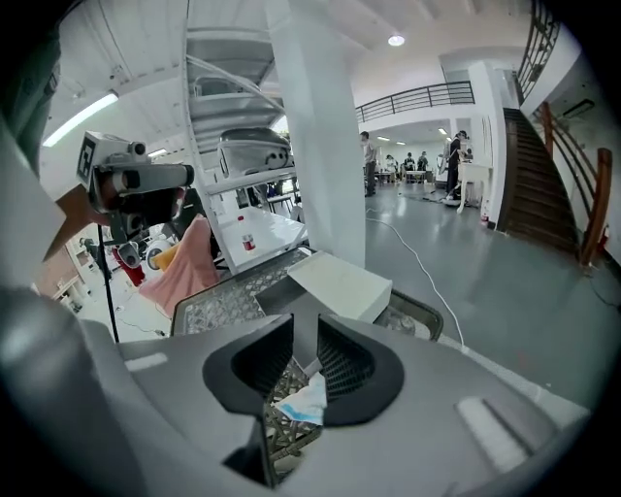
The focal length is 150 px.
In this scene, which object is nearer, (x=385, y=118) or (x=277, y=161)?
(x=277, y=161)

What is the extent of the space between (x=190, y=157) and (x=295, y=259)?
0.59m

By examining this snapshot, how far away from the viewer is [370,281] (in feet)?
1.09

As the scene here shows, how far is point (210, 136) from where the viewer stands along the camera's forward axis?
78.7 cm

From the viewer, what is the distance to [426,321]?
0.28 metres

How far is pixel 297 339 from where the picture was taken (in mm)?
310

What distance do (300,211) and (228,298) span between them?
3.645 feet

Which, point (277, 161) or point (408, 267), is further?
point (408, 267)

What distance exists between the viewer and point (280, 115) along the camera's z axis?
0.80 meters

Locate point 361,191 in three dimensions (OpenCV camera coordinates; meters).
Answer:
(0.268, -0.269, 0.682)

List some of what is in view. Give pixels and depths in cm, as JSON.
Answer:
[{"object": "pale box", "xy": [343, 281], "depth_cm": 35.3}]

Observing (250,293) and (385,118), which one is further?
(385,118)

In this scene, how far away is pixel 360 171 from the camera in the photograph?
0.64 m

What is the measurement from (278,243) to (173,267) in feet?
2.68

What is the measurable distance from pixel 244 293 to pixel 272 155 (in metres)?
0.69

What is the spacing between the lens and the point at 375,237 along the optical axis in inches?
56.58

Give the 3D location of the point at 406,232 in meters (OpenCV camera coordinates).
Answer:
(1.074, -0.142, 1.420)

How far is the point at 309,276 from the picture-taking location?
39.6 cm
